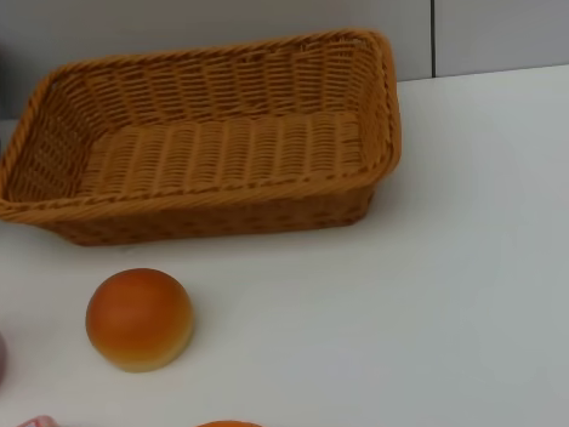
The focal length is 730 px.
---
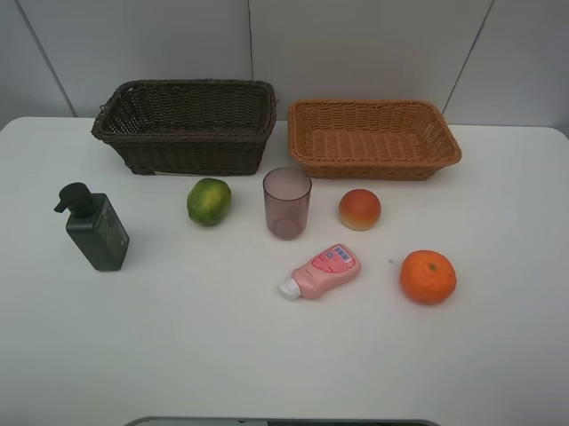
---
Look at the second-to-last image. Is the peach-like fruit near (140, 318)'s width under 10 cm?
yes
